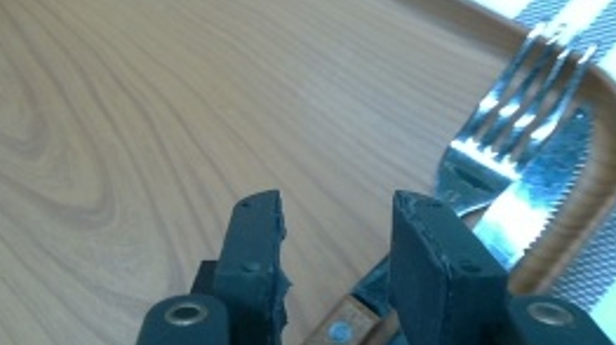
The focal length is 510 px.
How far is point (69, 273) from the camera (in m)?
0.180
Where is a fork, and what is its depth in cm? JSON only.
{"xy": [516, 118], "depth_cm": 16.5}
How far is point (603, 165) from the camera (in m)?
0.153
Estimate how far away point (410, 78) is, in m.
0.183
